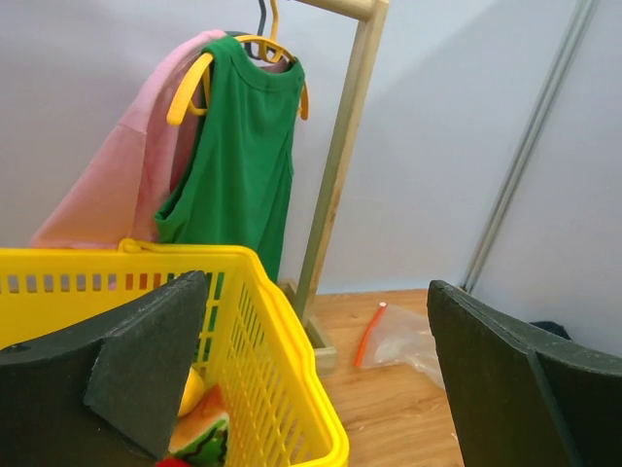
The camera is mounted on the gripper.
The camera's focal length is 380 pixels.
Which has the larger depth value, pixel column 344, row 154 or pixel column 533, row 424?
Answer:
pixel column 344, row 154
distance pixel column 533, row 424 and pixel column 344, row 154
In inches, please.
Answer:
around 21.0 in
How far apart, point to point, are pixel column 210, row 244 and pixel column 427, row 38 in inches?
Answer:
around 23.4 in
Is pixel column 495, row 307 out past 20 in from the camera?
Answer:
yep
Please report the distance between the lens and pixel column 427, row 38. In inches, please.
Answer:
around 29.3 in
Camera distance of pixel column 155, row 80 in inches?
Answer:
around 13.2 in
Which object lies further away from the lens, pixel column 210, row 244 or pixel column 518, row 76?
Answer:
pixel column 518, row 76
